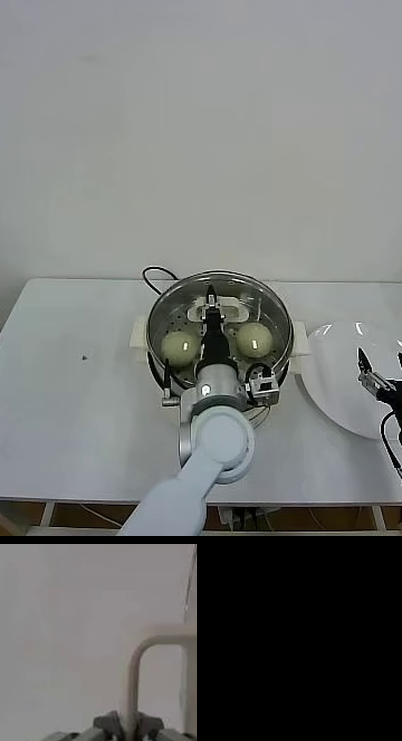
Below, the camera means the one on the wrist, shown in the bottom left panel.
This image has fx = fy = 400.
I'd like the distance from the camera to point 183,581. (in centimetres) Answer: Roughly 50 cm from the viewpoint.
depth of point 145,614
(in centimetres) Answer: It's roughly 51 cm from the lens.
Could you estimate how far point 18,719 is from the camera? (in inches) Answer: It's about 21 in away.
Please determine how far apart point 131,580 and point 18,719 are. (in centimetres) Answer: The distance is about 24 cm.
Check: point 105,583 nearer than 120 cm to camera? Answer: Yes.
